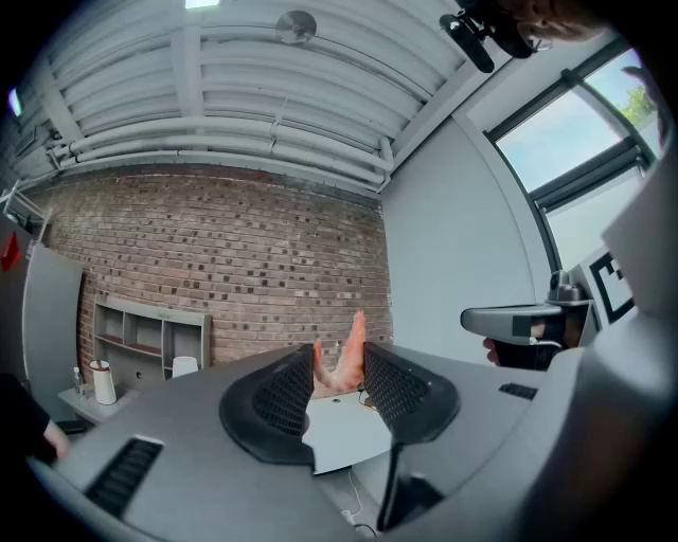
Which has the larger distance to the camera, the shrimp at (346, 361) or the point at (254, 257)?
the point at (254, 257)

Is the distance from the camera to the point at (333, 247) greater than the distance to the point at (285, 302)? Reply YES or NO.
YES

nearer the camera? the point at (424, 271) or the point at (221, 325)
the point at (221, 325)

How far from the camera would you say the point at (478, 244) is? No need to be exact. Write numbers in words.
thirty-two inches

I'd like to know the distance between the point at (333, 247) and the shrimp at (346, 361). No need to be exact. Write numbers in words.
forty-seven inches

what depth is the point at (326, 311) at
No need to be exact. Write numbers in words.
forty-four inches

From the point at (424, 271), how far is the point at (326, 311)? No need to be exact. Write numbers in words.
thirty-one inches

